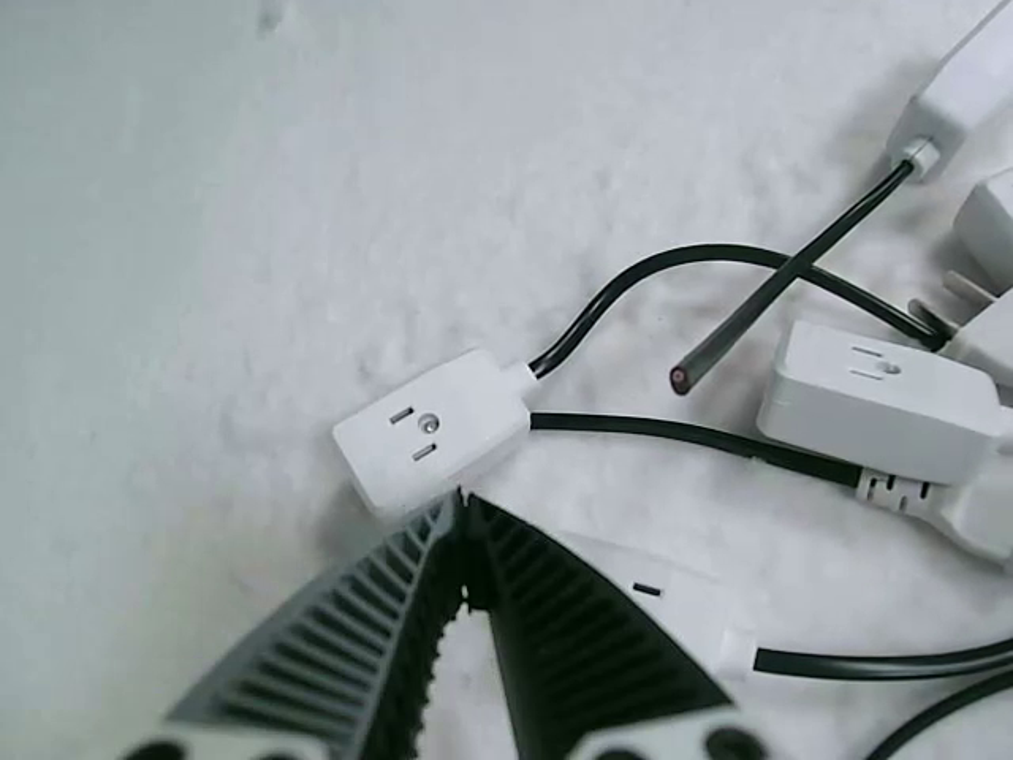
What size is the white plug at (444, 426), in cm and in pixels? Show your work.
Physical size ~ 5.1 cm
Edge pixels: (353, 480), (533, 376)
Size in pixels = sqrt((533 - 353)**2 + (480 - 376)**2) = 208 px
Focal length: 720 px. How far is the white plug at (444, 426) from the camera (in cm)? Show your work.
Depth = focal length * physical size / size in pixels = 720 * 5.1 / 208 = 17.7 cm
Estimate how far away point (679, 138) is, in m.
0.204
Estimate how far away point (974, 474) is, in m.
0.149
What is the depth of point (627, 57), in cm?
21.7
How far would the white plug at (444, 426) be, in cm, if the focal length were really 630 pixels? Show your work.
Depth = focal length * physical size / size in pixels = 630 * 5.1 / 208 = 15.4 cm
